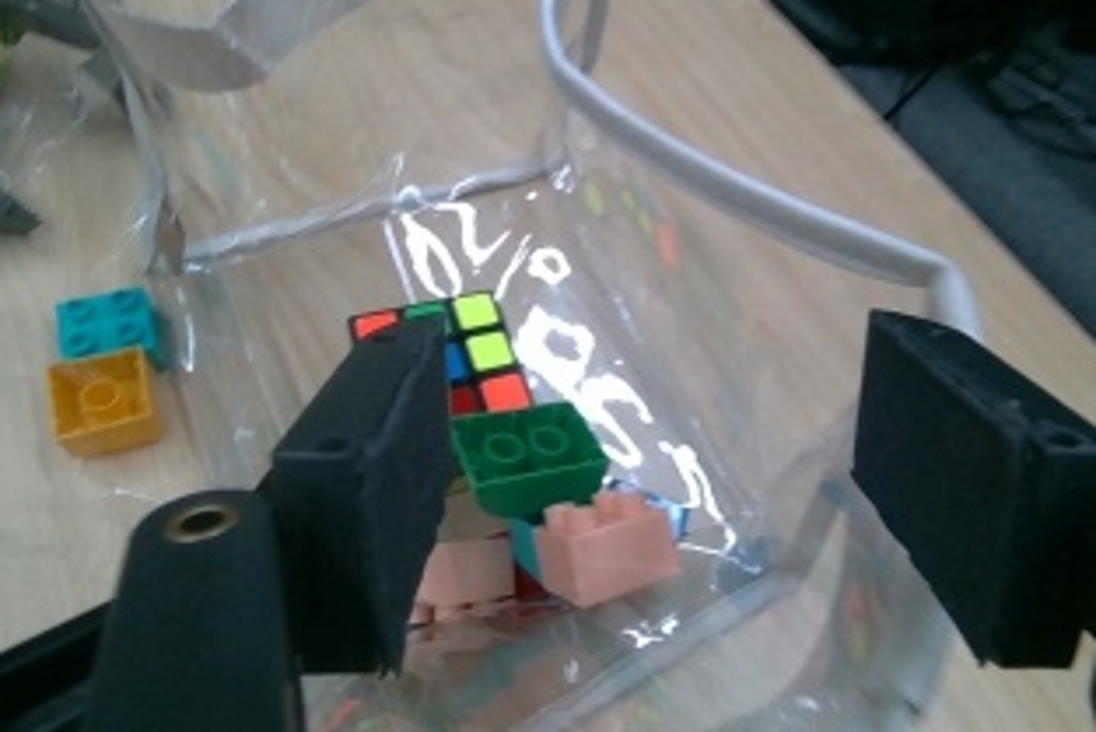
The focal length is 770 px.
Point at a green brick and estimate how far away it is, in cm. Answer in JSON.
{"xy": [530, 457], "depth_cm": 25.0}
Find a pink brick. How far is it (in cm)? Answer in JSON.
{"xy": [611, 544], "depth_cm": 21.0}
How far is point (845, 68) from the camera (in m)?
1.659
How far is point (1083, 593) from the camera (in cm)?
6.9
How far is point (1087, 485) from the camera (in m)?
0.067
